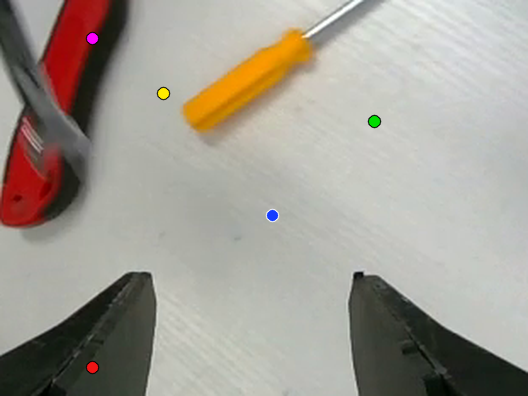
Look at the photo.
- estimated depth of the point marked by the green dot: 30.6cm
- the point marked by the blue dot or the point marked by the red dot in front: The point marked by the red dot
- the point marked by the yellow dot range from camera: 33.7cm
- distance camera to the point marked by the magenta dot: 33.2cm
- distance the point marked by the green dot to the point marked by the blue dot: 6.4cm
